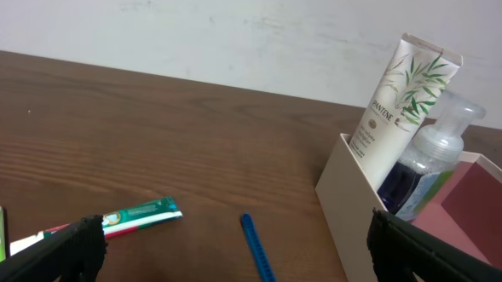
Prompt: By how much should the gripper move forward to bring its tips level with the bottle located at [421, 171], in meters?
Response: about 0.163 meters

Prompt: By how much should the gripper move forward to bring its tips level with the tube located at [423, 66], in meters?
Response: about 0.165 meters

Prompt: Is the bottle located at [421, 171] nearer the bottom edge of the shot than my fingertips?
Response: no

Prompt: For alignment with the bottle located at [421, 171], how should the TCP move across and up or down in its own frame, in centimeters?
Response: right: 19.4 centimeters; down: 9.0 centimeters

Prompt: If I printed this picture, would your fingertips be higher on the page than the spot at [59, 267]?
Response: yes

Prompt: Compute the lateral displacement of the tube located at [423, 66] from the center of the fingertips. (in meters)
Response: right: 0.164 meters

